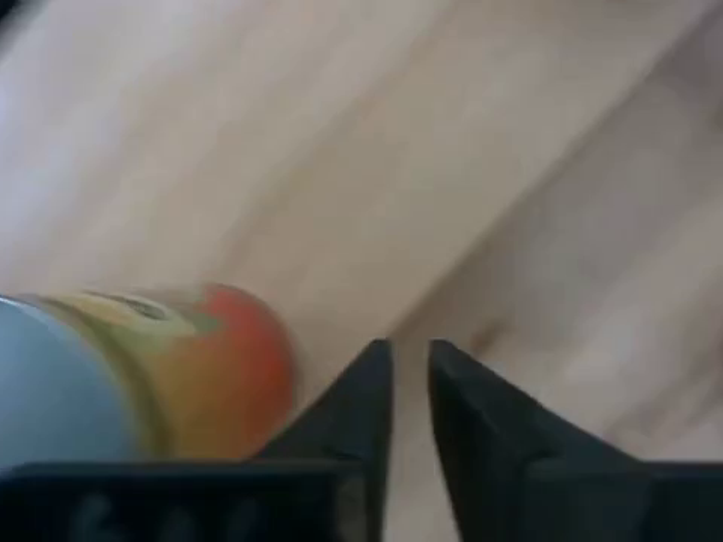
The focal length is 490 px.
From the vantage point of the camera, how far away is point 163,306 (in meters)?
0.127

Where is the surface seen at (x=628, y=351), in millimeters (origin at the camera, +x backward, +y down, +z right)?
(-208, 35, 115)

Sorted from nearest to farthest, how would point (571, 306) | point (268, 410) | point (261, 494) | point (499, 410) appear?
point (261, 494) → point (499, 410) → point (268, 410) → point (571, 306)

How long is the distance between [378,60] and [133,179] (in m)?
0.107

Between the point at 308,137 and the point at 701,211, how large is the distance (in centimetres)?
16.8

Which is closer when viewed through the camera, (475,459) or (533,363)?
(475,459)

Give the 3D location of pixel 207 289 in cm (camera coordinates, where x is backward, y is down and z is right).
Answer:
(-16.8, 0.7, -5.3)

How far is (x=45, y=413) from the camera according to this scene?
0.293 ft

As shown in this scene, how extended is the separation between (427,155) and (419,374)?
0.322 feet

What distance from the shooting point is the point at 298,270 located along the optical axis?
18.5 cm

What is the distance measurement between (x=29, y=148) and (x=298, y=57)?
4.73 inches

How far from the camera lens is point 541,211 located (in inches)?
8.42

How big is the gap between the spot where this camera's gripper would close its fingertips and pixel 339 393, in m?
0.035

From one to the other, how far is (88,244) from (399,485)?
17.0 centimetres

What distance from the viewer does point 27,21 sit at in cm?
20.5

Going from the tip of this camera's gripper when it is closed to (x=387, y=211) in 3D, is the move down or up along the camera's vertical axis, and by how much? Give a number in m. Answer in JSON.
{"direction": "up", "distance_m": 0.042}

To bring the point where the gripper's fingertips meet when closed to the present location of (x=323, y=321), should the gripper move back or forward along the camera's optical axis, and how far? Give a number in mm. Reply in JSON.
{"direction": "forward", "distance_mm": 74}

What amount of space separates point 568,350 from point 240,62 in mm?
181

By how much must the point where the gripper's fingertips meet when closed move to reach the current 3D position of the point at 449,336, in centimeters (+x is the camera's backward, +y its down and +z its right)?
(-10.9, 0.9, 2.8)

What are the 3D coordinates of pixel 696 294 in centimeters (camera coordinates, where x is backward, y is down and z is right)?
(-20.4, 1.0, 14.3)

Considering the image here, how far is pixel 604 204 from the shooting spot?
0.210 meters

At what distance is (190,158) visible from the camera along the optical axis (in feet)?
0.630

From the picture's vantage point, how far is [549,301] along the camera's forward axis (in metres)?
0.213

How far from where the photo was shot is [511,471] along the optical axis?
0.192 feet

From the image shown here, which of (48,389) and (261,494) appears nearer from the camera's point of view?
(261,494)

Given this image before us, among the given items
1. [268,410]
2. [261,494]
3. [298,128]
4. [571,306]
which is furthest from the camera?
[571,306]
